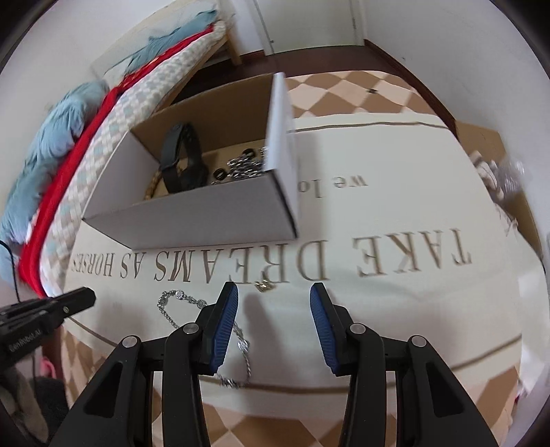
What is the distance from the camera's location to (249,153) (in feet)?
0.651

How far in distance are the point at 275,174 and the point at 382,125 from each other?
16.6 cm

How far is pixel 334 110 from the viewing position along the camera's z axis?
203 millimetres

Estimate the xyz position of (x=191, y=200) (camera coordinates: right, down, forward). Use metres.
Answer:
(-0.044, -0.018, 0.107)

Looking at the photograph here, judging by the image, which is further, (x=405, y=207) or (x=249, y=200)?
(x=405, y=207)

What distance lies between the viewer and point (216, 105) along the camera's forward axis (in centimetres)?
16.7

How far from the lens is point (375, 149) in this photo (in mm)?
167

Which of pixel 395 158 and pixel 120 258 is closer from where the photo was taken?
pixel 395 158

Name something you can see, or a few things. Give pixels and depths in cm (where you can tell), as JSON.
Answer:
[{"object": "silver chain", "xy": [201, 304]}, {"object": "box", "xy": [212, 219], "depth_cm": 12.7}]

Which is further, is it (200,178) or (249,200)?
(200,178)

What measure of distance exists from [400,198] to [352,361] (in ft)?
0.429

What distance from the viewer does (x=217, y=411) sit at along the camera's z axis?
108mm

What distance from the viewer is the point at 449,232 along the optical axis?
0.120 m

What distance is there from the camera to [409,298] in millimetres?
112

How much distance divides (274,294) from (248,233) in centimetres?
4.4

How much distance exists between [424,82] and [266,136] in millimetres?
1225

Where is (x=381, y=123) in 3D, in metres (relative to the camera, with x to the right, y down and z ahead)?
(0.112, -0.115, 0.179)

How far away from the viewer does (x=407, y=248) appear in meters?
0.126
